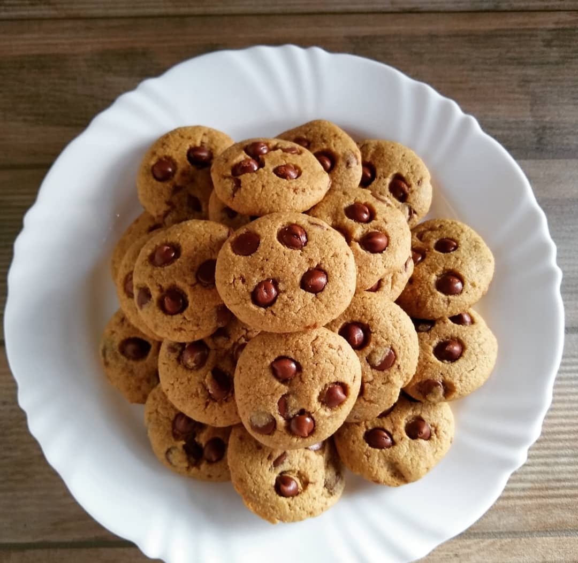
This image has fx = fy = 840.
### How far back from the lens is the cookie located at (286, 273) (cm)? A rough figure will do. Digits only.
34

### depth of the surface at (446, 377)
I need it in cm. A rough figure will do. Digits only.
38

### does the camera sit more than 20 cm from the surface at (541, 326)
True or false?
True.

